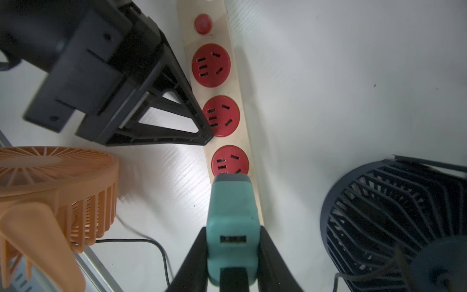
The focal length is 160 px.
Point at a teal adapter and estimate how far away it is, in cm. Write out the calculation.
Pixel: (232, 226)
Edges: (206, 229), (260, 229)
Span in the image = 260 − 206 = 54 px
Actual span ≈ 2.5 cm
Distance from the camera = focal length × actual span ÷ span in the image = 160 × 2.5 ÷ 54 = 7.4 cm
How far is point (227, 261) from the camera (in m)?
0.078
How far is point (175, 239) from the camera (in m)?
0.206
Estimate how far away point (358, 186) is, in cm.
15.3
